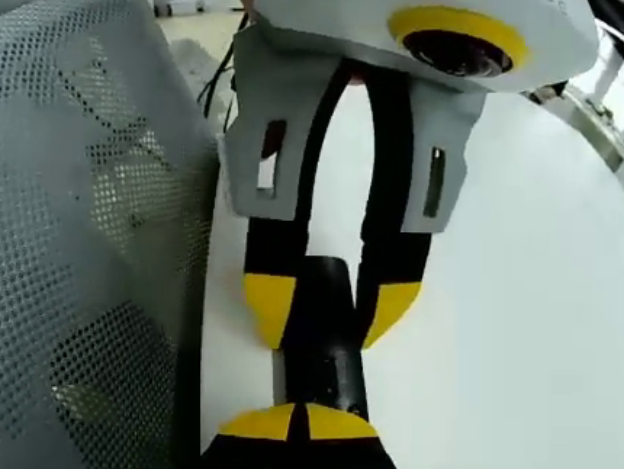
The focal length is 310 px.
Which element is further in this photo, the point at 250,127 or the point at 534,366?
the point at 534,366

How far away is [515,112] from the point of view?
0.539 metres

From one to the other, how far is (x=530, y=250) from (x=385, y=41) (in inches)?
10.91

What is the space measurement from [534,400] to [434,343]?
0.339 ft

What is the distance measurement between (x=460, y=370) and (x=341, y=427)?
0.117 metres

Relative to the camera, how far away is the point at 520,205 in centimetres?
29.2

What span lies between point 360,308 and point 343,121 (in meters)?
0.212

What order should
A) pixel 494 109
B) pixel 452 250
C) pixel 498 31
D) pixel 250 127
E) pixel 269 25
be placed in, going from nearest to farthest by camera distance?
1. pixel 498 31
2. pixel 269 25
3. pixel 250 127
4. pixel 452 250
5. pixel 494 109

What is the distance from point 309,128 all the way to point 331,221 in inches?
4.45

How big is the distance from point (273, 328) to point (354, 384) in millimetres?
50

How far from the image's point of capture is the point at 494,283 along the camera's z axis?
0.211 metres

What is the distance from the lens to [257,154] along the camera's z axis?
0.349 feet

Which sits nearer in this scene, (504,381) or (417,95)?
(417,95)

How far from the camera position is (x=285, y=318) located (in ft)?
0.460

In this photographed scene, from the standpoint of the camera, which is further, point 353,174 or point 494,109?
point 494,109

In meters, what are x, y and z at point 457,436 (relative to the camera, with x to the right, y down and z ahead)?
(0.088, 0.116, 0.136)

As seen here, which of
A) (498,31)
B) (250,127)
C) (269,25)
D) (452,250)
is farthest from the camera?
(452,250)

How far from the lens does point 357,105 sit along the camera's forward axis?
333 mm

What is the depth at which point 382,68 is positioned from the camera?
0.346 ft

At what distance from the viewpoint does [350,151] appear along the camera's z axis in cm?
26.8

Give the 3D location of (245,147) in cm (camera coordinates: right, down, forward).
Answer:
(-2.3, -3.1, 10.4)

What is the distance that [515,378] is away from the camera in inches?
6.46

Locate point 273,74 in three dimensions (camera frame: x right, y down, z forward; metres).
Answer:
(-0.012, -0.053, 0.092)
